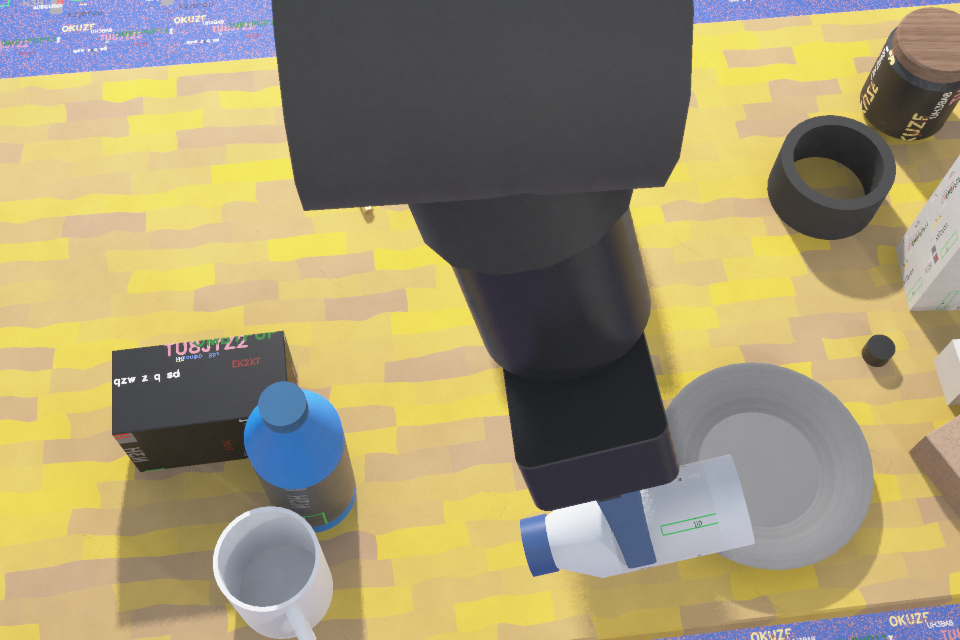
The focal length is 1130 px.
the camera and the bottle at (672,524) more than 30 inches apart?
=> no
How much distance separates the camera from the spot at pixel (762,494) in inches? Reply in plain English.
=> The spot at pixel (762,494) appears at a camera distance of 33.8 inches.
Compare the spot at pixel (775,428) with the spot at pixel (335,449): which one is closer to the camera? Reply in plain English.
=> Looking at the spot at pixel (775,428) and the spot at pixel (335,449), what sits nearer the lens is the spot at pixel (335,449).
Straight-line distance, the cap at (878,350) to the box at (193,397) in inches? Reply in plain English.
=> The estimated distance from the box at (193,397) to the cap at (878,350) is 21.1 inches.
